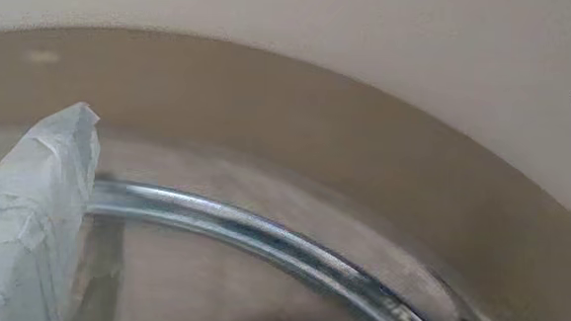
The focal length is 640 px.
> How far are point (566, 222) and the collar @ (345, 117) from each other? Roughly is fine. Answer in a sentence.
The distance separating point (566, 222) and the collar @ (345, 117) is roughly 0.05m.
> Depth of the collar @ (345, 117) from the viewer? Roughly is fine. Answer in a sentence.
The collar @ (345, 117) is at a depth of 0.14m.
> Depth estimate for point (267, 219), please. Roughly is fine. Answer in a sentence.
The image puts point (267, 219) at a depth of 0.13m.
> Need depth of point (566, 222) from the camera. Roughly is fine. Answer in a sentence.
The camera is separated from point (566, 222) by 0.14m.
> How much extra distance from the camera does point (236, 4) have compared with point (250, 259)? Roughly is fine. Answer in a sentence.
How much farther point (236, 4) is than point (250, 259) from the camera: 0.02m.
